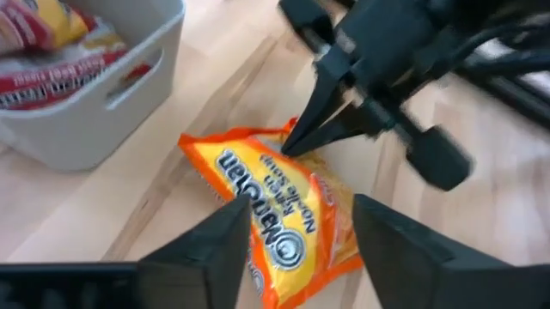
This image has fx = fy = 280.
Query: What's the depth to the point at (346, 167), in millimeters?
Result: 277 mm
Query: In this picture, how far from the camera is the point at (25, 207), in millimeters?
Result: 178 mm
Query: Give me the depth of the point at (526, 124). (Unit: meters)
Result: 0.432 m
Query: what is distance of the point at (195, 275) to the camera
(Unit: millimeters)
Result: 53 mm
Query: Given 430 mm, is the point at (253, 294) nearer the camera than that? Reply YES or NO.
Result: YES
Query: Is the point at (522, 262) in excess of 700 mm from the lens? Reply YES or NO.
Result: NO
